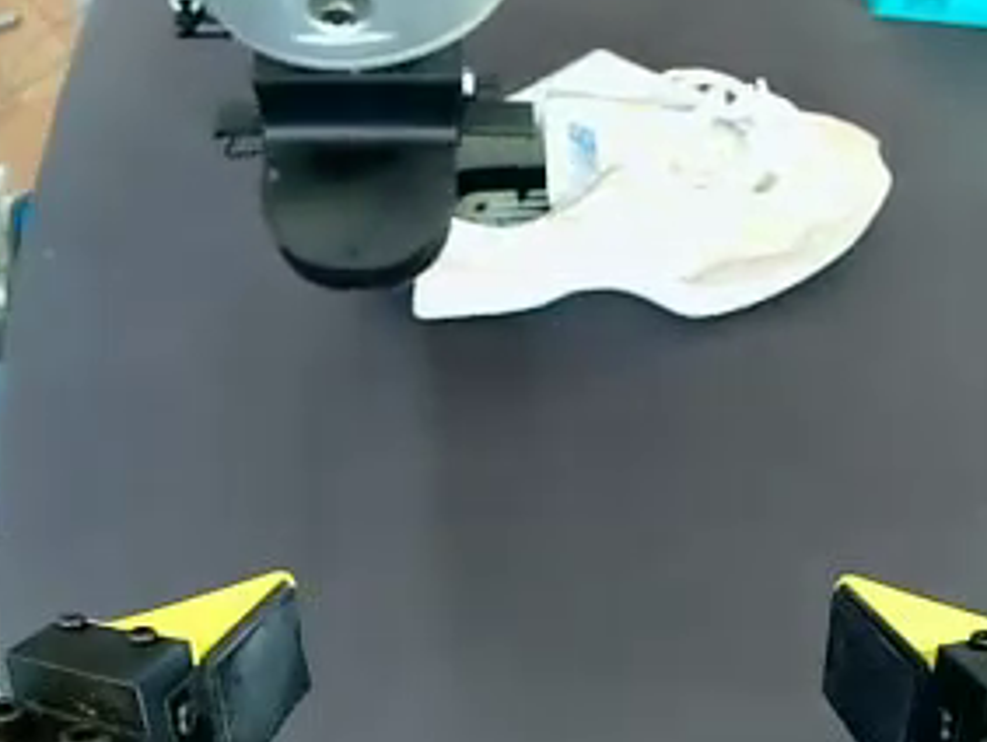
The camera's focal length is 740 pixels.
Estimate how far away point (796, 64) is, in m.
0.48
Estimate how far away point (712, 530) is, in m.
0.38
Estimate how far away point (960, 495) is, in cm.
38.7
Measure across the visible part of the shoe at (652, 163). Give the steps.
Physical size ≈ 12.3 cm
Endpoints: (652, 75), (652, 302)
Size in pixels = 302 − 75 = 227 px
